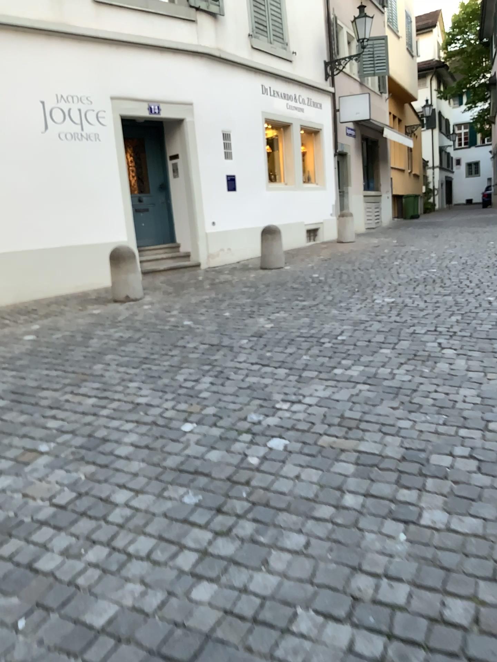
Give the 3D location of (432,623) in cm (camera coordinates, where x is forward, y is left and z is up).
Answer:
(163, -54, -88)

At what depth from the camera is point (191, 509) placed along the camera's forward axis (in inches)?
91.0

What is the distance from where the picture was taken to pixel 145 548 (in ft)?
6.83

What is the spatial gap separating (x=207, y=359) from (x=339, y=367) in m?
1.00

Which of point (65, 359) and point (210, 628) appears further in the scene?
point (65, 359)

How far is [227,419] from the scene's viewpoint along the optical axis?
317 cm

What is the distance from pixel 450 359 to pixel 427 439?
128 centimetres

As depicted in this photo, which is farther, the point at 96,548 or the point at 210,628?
the point at 96,548

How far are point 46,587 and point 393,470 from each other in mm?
1479

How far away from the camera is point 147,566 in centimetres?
198

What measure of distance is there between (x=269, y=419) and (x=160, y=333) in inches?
82.3

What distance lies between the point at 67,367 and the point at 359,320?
2.51 meters

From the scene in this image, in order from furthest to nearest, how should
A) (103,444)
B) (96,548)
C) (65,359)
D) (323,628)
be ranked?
1. (65,359)
2. (103,444)
3. (96,548)
4. (323,628)

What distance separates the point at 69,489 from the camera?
2.53m

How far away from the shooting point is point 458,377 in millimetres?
3525

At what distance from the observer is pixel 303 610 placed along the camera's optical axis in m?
1.72

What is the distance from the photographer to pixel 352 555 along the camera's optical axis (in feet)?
6.39

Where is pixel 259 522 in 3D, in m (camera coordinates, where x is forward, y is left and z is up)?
(2.19, -0.05, -0.78)

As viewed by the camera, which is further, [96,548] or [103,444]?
[103,444]

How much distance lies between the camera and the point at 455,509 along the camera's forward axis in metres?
2.17

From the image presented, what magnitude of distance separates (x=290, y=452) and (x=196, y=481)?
1.60 ft

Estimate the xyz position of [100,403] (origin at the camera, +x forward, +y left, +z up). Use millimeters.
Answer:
(3547, 935, -509)

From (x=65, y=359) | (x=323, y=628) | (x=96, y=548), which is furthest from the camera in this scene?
(x=65, y=359)
